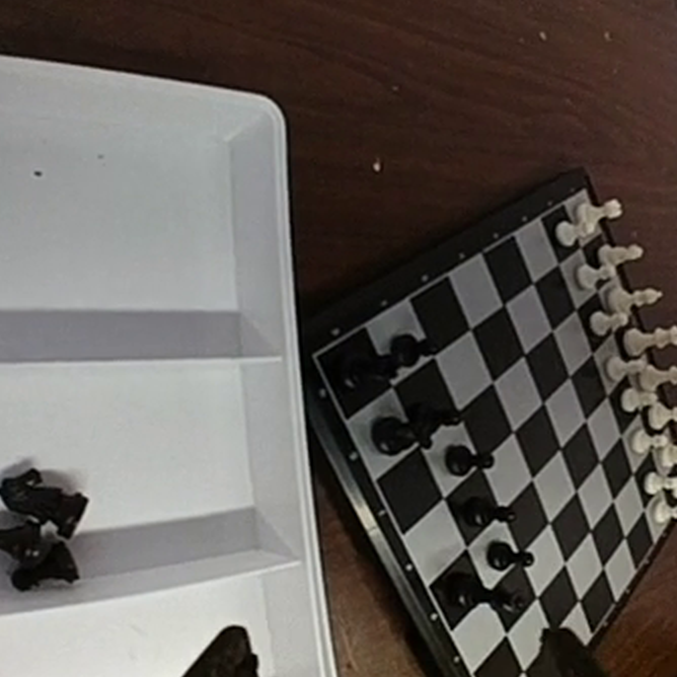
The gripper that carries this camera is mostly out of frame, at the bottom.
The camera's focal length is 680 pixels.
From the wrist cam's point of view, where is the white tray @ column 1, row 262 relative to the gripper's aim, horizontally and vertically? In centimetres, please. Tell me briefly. You'd go 14.5 cm to the left and 1.0 cm up.
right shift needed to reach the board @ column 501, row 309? Yes
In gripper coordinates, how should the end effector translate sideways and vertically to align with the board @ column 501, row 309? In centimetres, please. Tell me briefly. Shift 5.7 cm to the right and 6.9 cm down.
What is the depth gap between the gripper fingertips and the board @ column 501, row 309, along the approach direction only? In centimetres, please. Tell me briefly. The board @ column 501, row 309 is 28.1 cm ahead.
